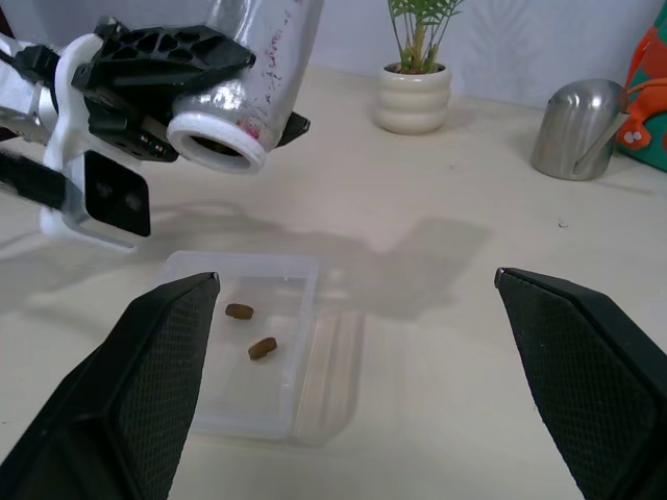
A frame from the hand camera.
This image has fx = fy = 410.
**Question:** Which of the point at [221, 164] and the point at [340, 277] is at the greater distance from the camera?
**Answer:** the point at [340, 277]

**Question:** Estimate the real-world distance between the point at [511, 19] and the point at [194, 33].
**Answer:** 24.2 inches

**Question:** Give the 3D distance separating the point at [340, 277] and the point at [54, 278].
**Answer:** 8.9 inches

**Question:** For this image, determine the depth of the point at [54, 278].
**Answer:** 12.8 inches

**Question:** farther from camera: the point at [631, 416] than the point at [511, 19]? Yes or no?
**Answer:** no

